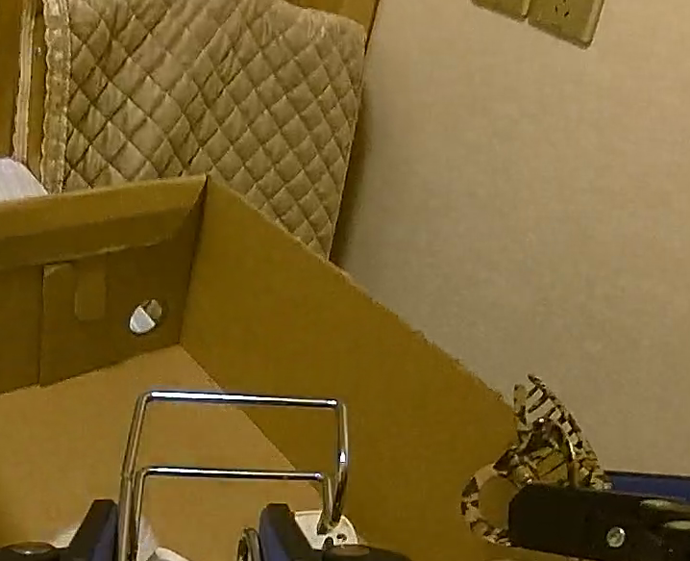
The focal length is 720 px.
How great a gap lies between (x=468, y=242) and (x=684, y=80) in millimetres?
343

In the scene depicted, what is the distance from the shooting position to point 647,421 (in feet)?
2.432

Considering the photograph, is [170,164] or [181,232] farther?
[170,164]

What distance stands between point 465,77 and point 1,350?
65.1cm

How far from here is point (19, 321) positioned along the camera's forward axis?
37.5cm

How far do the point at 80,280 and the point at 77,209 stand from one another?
4.6 cm

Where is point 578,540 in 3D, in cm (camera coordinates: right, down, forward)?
(6.4, 6.6, 17.5)

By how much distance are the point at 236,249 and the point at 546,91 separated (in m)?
0.501

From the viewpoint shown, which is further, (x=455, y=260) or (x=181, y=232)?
(x=455, y=260)

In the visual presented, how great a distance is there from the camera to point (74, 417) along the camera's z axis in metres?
0.397

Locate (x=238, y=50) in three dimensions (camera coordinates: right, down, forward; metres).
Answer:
(-0.105, -0.246, 0.734)

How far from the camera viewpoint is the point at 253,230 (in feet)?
1.328

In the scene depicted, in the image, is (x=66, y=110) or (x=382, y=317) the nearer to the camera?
(x=382, y=317)

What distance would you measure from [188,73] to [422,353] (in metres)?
0.485

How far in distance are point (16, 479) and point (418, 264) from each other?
0.678 m

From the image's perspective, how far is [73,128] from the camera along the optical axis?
2.086 ft

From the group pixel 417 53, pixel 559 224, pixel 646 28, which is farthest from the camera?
pixel 417 53

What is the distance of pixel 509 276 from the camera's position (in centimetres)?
85.2

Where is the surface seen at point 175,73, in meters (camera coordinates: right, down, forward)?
(-0.165, -0.212, 0.693)

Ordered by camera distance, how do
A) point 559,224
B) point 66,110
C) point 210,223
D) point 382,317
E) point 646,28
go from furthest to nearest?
point 559,224
point 646,28
point 66,110
point 210,223
point 382,317

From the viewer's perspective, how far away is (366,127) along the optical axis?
0.973 meters

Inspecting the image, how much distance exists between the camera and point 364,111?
96.7cm

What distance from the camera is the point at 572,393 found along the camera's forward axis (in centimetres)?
81.1
